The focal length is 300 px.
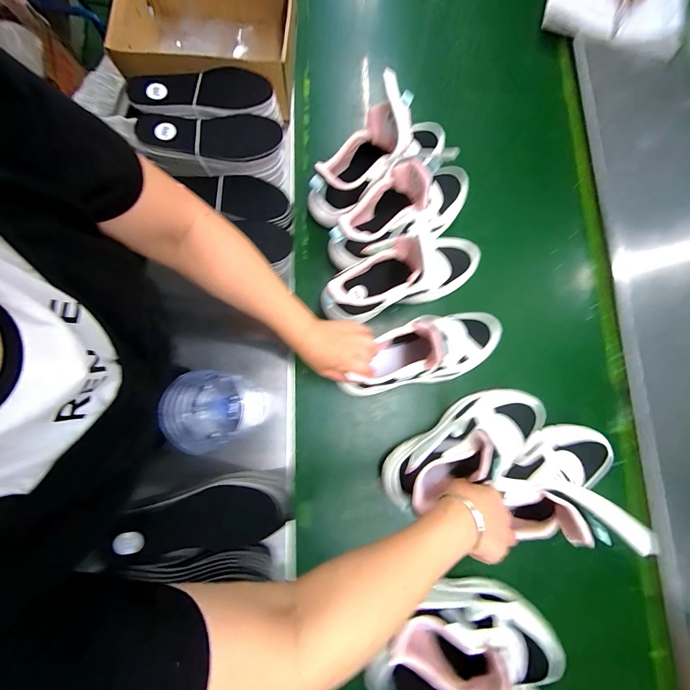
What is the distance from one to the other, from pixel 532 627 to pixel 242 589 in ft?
1.444

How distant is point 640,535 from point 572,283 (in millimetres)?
417

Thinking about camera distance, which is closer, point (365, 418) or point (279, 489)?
point (279, 489)

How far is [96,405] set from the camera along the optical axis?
7.82 inches

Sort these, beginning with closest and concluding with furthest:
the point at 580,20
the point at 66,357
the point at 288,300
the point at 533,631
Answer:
the point at 66,357, the point at 288,300, the point at 533,631, the point at 580,20

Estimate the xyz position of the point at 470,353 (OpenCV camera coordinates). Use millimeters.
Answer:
(192, 13, 457)

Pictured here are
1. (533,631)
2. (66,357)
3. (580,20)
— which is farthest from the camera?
(580,20)

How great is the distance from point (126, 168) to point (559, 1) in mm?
909

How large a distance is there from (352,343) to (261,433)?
20.9 centimetres

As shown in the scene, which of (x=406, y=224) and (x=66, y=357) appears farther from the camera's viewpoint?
(x=406, y=224)

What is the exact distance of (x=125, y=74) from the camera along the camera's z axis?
0.454m

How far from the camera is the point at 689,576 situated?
45.9cm

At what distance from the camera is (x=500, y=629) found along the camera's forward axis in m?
0.400

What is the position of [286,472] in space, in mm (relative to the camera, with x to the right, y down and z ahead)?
(-86, 186, 436)

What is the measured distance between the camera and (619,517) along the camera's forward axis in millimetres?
318

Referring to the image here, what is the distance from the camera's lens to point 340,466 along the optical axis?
486 mm

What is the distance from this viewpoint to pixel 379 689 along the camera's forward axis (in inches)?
14.86

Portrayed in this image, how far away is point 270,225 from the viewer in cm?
46.1

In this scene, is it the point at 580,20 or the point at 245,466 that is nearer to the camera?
the point at 245,466

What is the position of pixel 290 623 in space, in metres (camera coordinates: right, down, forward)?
(-0.039, 0.200, 0.214)

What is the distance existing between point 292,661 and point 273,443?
0.279 metres

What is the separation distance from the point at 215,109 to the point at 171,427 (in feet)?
1.520

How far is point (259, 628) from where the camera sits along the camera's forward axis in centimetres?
20.5
